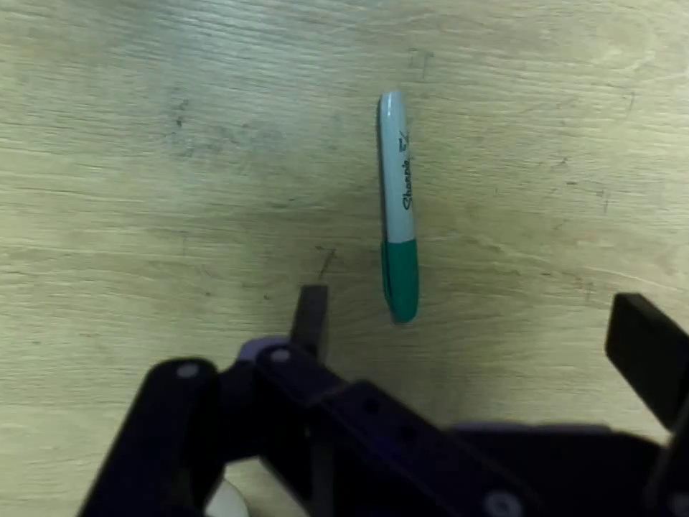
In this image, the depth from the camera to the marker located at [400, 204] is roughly 12.0 inches.
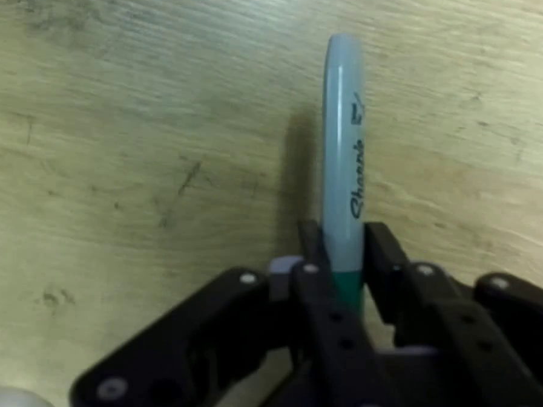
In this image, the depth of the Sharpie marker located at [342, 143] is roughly 6.3 inches.
